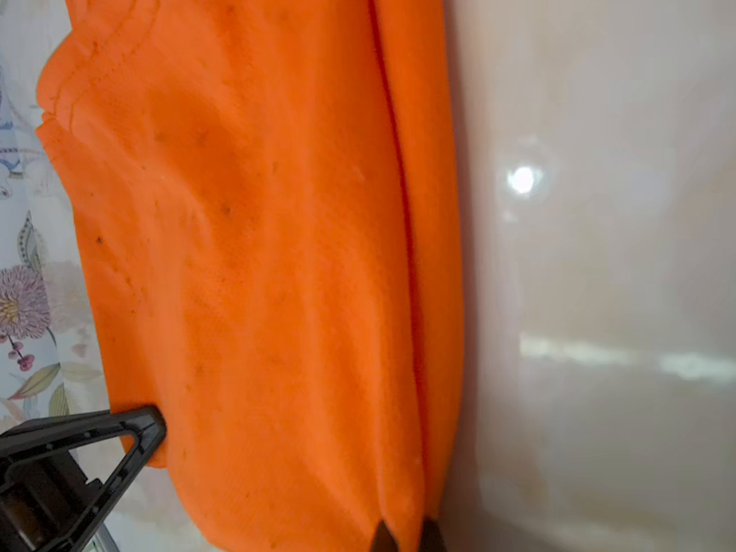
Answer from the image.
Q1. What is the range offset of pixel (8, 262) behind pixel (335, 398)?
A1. About 55 centimetres further away.

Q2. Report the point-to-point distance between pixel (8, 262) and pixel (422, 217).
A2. Around 74 centimetres.

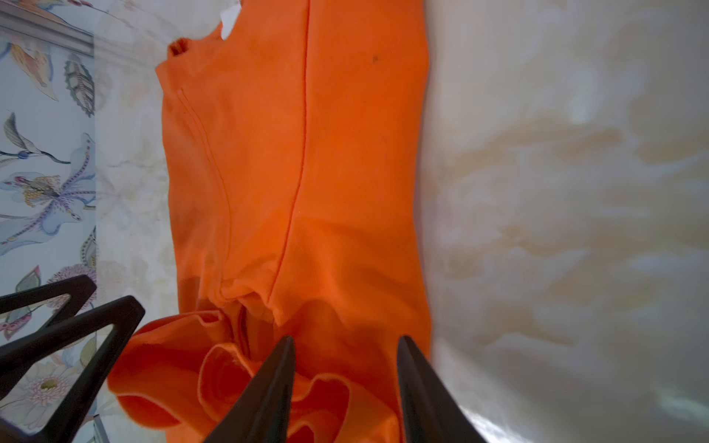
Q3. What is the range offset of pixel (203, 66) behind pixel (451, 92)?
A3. About 7 centimetres further away.

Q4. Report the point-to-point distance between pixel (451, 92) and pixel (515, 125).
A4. Around 3 centimetres.

